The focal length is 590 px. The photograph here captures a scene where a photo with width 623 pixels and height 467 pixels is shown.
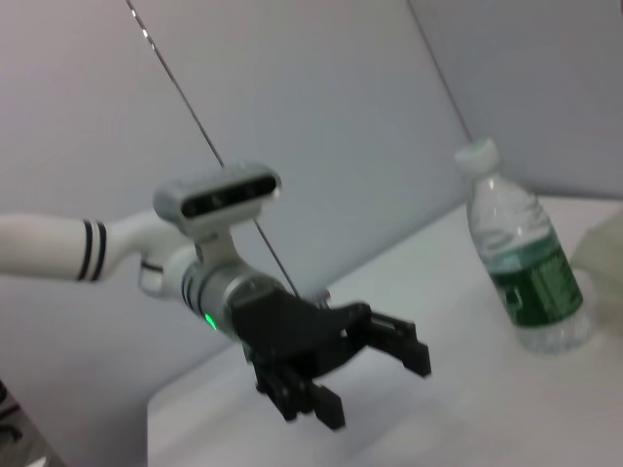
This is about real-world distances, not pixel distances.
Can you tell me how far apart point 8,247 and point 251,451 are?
0.285 meters

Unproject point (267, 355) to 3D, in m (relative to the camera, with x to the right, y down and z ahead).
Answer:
(-0.033, 0.078, 0.380)

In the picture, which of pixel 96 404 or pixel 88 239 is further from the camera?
pixel 96 404

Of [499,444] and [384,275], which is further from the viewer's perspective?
[384,275]

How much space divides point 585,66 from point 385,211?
1.240ft

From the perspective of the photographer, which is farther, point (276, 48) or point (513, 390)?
point (276, 48)

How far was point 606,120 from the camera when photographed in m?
0.625

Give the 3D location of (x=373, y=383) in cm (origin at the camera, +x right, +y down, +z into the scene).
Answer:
(5.3, 14.4, 57.2)

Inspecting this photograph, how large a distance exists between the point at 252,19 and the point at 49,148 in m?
0.317

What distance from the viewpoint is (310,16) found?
0.832 m

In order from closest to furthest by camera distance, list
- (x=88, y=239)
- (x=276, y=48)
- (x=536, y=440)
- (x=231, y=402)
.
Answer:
(x=536, y=440), (x=88, y=239), (x=231, y=402), (x=276, y=48)

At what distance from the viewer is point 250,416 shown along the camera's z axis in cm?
63.5

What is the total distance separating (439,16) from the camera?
0.811 meters

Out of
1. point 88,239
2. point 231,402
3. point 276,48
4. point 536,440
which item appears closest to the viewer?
point 536,440

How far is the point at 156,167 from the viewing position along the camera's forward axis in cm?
80.6

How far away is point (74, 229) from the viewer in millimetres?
515

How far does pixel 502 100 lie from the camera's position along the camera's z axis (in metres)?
0.786

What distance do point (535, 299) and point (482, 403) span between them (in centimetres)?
9.1

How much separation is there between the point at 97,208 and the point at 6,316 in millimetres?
184

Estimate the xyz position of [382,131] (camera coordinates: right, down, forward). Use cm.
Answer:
(9.7, -15.6, 89.4)

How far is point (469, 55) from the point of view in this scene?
2.613 feet

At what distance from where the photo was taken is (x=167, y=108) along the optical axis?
0.792 m

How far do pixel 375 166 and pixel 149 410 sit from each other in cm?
47.5
